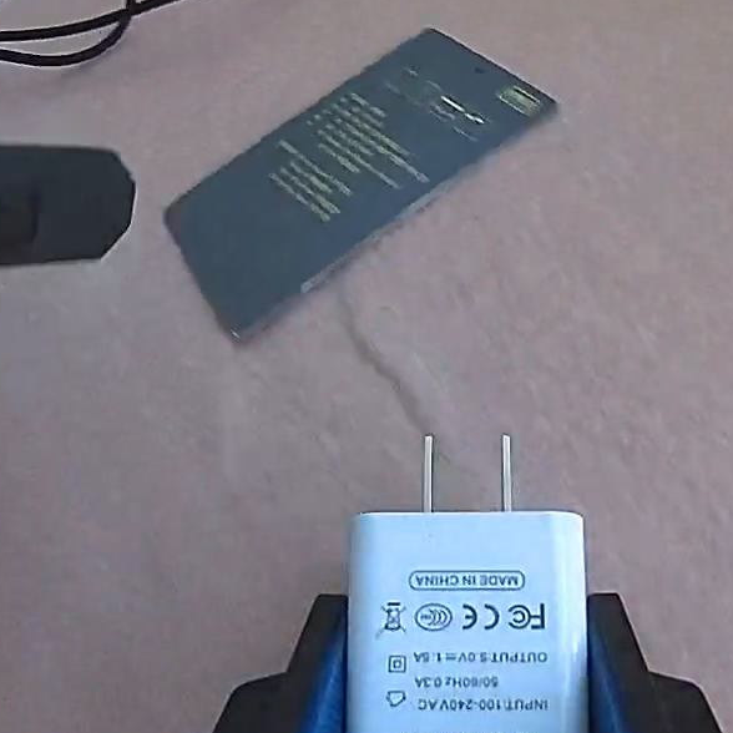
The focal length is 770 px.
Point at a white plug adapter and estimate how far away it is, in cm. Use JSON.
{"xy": [463, 603], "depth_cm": 10.1}
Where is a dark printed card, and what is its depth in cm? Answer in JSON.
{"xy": [421, 115], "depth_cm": 18.5}
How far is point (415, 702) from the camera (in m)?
0.096
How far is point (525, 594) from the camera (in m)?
0.102
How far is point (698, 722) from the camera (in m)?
0.082
